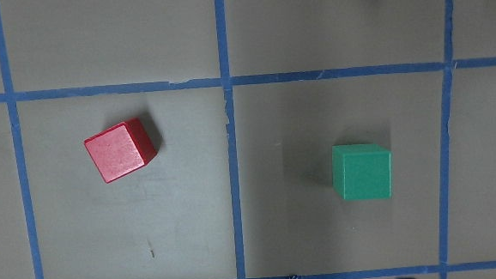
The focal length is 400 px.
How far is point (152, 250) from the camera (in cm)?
47.1
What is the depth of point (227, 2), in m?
0.421
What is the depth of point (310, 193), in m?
0.458
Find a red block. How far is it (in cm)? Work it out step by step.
Location: (122, 148)
Opposite edges: (94, 163), (148, 136)
Apparent span = √((148 - 94)² + (163 - 136)²) = 60 px
True span ≈ 6.3 cm
Distance from the camera = focal length · true span / apparent span = 400 · 6.3 / 60 = 42.0 cm
